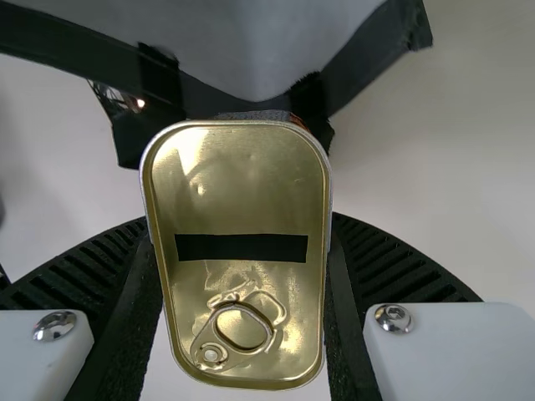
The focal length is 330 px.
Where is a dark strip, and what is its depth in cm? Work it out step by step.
Location: (194, 246)
Edges: (176, 246), (306, 248)
Size in pixels = √((306 - 176)² + (248 - 246)²) = 130 px
Real size ≈ 4.0 cm
Depth = focal length × real size / size in pixels = 330 × 4.0 / 130 = 10.2 cm
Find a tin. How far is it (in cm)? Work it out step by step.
Location: (236, 191)
Edges: (156, 255), (326, 255)
Size in pixels = 326 - 156 = 170 px
Real size ≈ 5.2 cm
Depth = focal length × real size / size in pixels = 330 × 5.2 / 170 = 10.1 cm
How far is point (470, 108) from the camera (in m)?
0.248
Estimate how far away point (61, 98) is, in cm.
28.5
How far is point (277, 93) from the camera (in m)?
0.237
